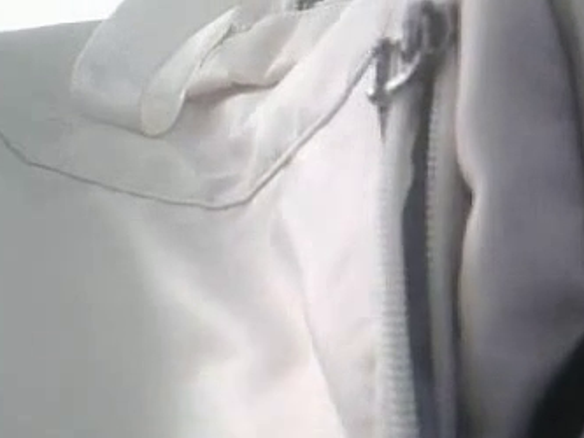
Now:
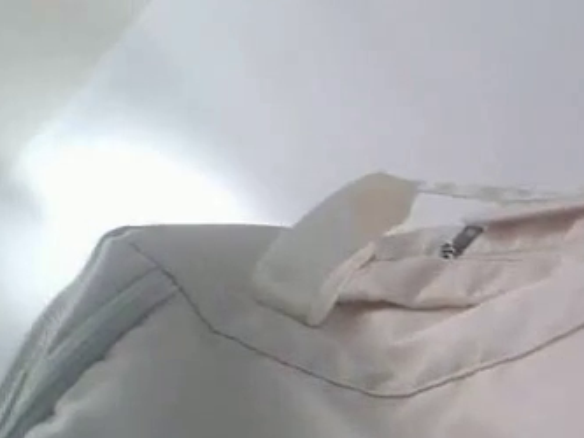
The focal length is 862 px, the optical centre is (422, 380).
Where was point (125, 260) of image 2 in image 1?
out of view
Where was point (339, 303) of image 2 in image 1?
[189, 100]
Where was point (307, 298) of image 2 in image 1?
[136, 99]
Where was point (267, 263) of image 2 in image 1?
[86, 63]
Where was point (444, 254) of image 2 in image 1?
[300, 6]
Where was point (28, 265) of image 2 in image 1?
out of view
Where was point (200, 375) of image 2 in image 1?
[2, 220]
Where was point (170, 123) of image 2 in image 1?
out of view
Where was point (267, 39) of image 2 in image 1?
out of view
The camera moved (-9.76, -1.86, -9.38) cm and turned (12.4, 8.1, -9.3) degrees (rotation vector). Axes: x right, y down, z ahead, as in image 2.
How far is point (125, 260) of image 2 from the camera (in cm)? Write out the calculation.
Same point in image 1: out of view, so can't triangulate
Depth ≈ 44.0 cm
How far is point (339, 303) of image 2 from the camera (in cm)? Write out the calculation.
Same point in image 1: (189, 100)
Lens distortion: small
Without the rotation = (189, 100) rotated by (-12.4, -8.1, 9.3) degrees = (102, 244)
Shift in x = 102 − 339 = -237 px
Pixels from centre = 102 − 422 = -320 px
Depth = (focal length × move right − pixels from centre × move ahead) / shift = (862 × (-9.76) − (-320) × (-9.38)) / (-237) = (-8413.12 − 3001.6) / (-237) = -11414.72 / (-237) = 48.2 cm
